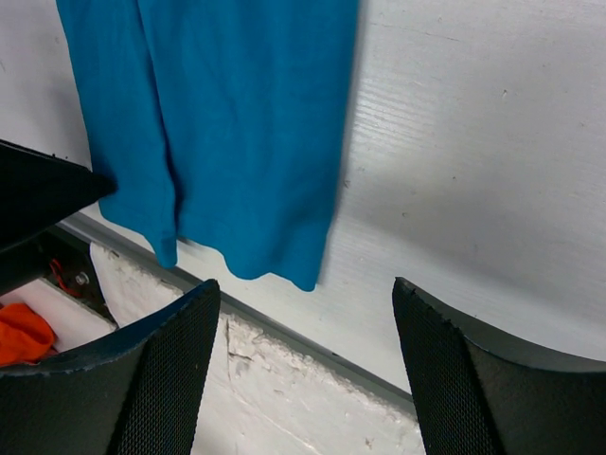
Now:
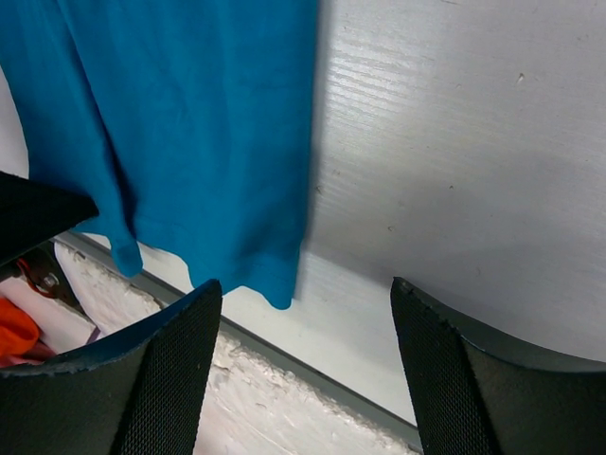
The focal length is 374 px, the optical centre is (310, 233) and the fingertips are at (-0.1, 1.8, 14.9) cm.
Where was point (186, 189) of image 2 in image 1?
[230, 186]
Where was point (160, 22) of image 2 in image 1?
[224, 48]
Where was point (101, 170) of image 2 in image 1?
[159, 170]
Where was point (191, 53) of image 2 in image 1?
[248, 72]
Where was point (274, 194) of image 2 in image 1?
[309, 187]
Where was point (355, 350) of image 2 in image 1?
[370, 329]
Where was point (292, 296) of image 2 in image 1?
[316, 281]
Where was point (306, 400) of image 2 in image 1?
[322, 381]
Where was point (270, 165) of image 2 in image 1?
[308, 162]
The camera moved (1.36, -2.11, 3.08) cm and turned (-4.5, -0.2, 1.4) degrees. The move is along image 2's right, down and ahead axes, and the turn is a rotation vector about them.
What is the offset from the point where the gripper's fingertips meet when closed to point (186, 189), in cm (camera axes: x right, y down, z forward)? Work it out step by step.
In image 1: (230, 186)
Lens distortion: small
Corrected for the turn = (230, 186) rotated by (4.5, 0.2, -1.4) degrees = (229, 158)
Shift in x = 229 − 186 = 43 px
Pixels from centre = 229 − 310 = -81 px
Depth = (focal length × move right − pixels from centre × move ahead) / shift = (374 × 1.36 − (-81) × 3.08) / 43 = (508.64 − (-249.48)) / 43 = 758.12 / 43 = 17.6 cm
Right of the camera = (x − centre x) × depth / focal length = (186 − 310) × 17.6 / 374 = -5.8 cm
Down from the camera = (y − centre y) × depth / focal length = (189 − 233) × 17.6 / 374 = -2.1 cm
Offset = (right, down, depth) − fingertips = (-5.8, -2.1, 17.6) − (-0.1, 1.8, 14.9) = (-5.7, -3.9, 2.7) cm
Between the fingers? no
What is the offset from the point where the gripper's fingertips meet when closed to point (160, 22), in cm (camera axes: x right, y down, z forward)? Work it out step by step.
In image 1: (224, 48)
Lens distortion: small
Corrected for the turn = (224, 48) rotated by (4.5, 0.2, -1.4) degrees = (217, 12)
Shift in x = 217 − 160 = 57 px
Pixels from centre = 217 − 310 = -93 px
Depth = (focal length × move right − pixels from centre × move ahead) / shift = (374 × 1.36 − (-93) × 3.08) / 57 = (508.64 − (-286.44)) / 57 = 795.08 / 57 = 13.9 cm
Right of the camera ≈ -5.7 cm
Down from the camera ≈ -8.0 cm
Offset = (right, down, depth) − fingertips = (-5.7, -8.0, 13.9) − (-0.1, 1.8, 14.9) = (-5.6, -9.8, -1.0) cm
Between the fingers? no
